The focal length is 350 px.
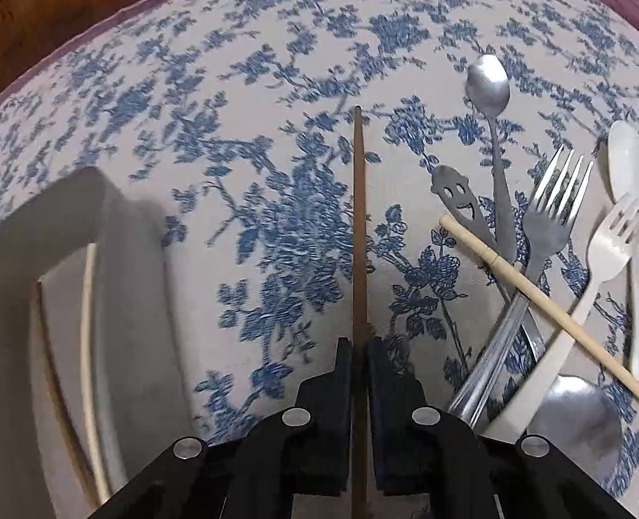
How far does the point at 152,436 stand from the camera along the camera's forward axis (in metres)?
0.10

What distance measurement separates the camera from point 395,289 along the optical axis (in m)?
0.15

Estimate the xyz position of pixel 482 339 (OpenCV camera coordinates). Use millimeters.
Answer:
(66, 33, 130)

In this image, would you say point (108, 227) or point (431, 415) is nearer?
point (431, 415)

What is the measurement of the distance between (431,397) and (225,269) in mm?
108

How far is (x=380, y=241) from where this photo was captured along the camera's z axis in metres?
0.16

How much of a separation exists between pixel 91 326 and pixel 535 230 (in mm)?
233

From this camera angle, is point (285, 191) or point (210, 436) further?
point (285, 191)

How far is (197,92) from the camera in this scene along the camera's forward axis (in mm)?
231

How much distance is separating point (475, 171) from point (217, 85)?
190 mm

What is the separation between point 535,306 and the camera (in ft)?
0.43

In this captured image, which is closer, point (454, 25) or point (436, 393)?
point (436, 393)

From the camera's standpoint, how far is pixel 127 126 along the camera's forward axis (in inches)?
9.08

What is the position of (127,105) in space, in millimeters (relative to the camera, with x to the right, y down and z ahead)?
(-166, -129, 245)

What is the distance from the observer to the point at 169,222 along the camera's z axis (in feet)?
0.59

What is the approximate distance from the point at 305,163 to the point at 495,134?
111 millimetres

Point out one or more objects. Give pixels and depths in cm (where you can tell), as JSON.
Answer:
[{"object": "pale bamboo chopstick", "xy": [565, 327], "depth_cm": 11.9}, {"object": "white rectangular tray", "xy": [8, 284]}, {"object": "thin dark-brown wooden chopstick", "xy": [358, 216], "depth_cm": 16.3}, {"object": "blue-flowered table", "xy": [258, 62], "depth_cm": 23.5}]

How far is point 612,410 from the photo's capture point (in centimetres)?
10.3
